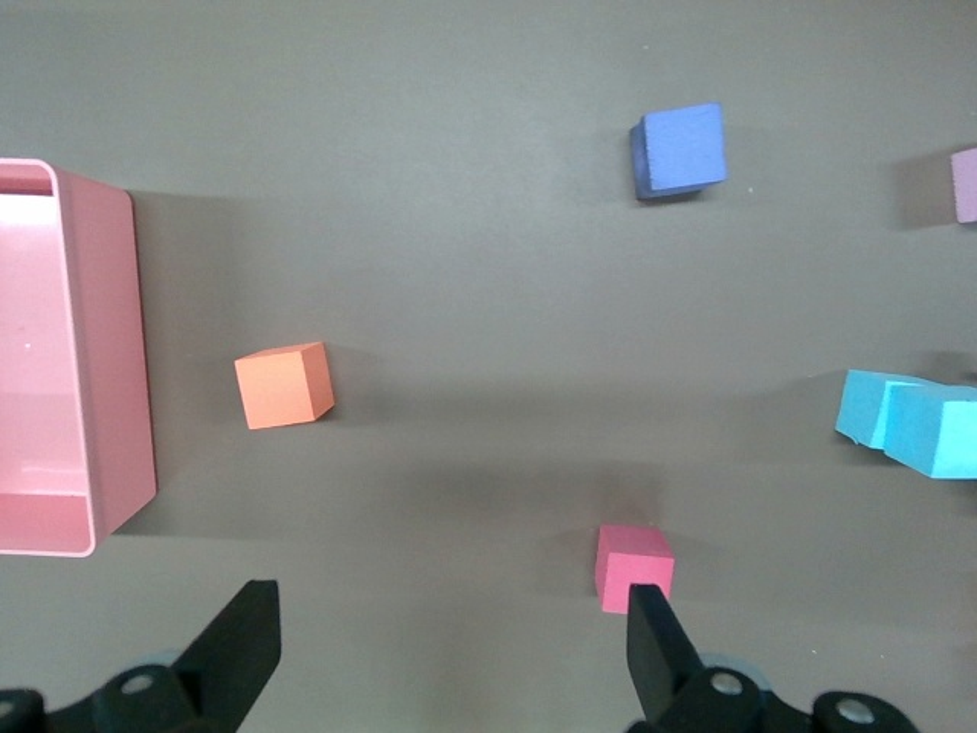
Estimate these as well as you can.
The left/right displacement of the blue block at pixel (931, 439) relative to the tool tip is 343 mm to the right.
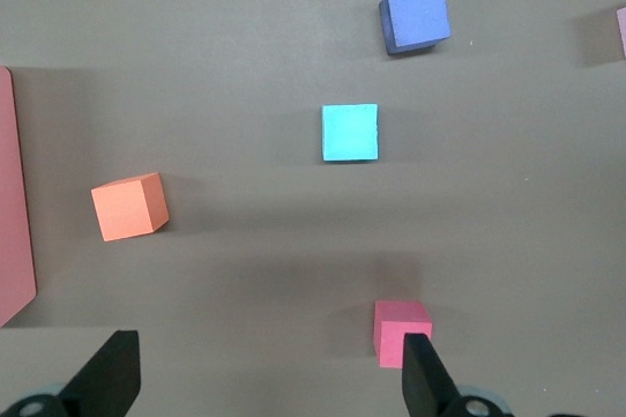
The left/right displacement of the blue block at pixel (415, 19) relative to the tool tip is 129 mm to the right.
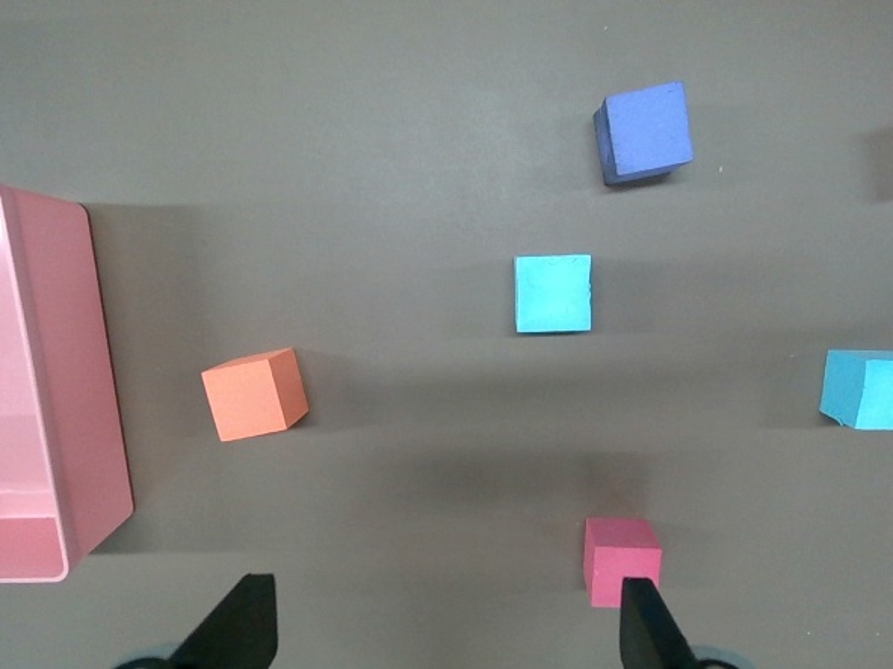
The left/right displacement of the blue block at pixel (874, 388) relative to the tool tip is 323 mm to the right.
